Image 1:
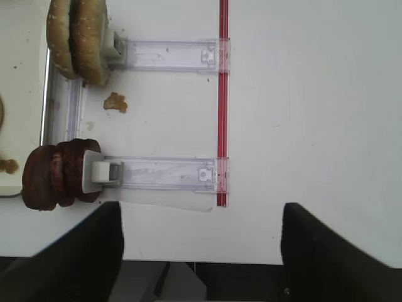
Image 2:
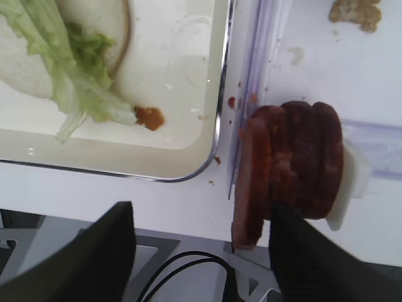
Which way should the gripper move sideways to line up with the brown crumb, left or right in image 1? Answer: Left.
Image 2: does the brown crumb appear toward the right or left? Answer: Right.
